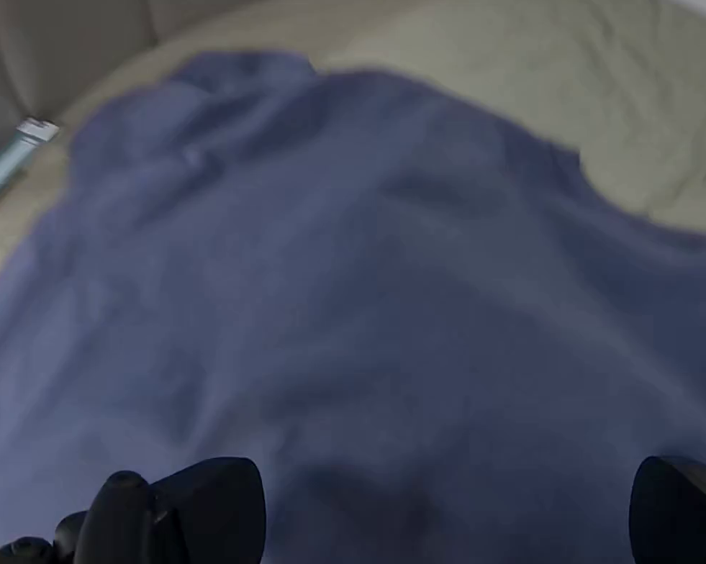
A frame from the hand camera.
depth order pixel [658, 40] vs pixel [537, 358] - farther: pixel [658, 40]
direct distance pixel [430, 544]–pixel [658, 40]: 56.2 centimeters
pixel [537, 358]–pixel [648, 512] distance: 7.1 centimeters
